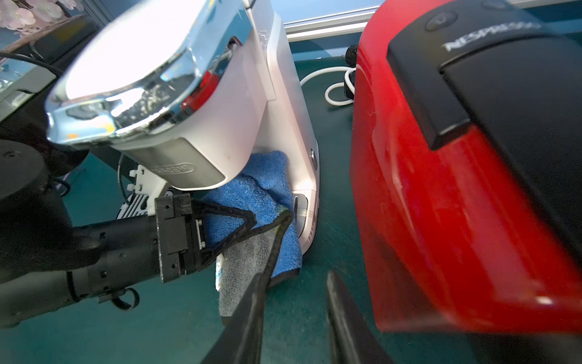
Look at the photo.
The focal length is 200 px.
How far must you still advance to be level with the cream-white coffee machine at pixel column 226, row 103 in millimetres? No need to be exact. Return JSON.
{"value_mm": 80}
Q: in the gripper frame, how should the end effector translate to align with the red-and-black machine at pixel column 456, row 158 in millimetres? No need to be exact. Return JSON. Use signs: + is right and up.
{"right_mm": 64, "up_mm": 59}
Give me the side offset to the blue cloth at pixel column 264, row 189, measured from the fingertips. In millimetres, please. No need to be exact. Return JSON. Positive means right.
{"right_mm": -33}
